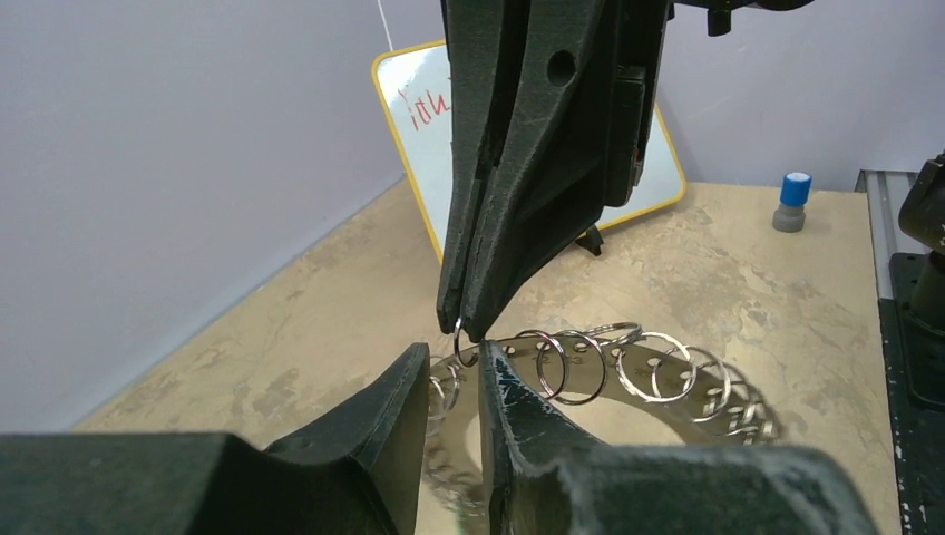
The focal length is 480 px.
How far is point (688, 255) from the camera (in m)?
0.557
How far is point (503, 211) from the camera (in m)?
0.137
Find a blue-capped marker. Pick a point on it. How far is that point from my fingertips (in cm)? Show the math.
Where the fingertips would meet: at (454, 353), depth ≈ 14.8 cm
Blue-capped marker: at (796, 186), depth ≈ 53.0 cm
Ahead = object depth - fingertip depth = 53.0 - 14.8 = 38.2 cm
Right of the fingertips ≈ 36.2 cm
Down from the fingertips ≈ -12.0 cm
Distance = √(ahead² + right² + down²) = √(38.2² + 36.2² + (-12.0)²) = 54.0 cm
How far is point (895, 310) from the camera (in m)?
0.431
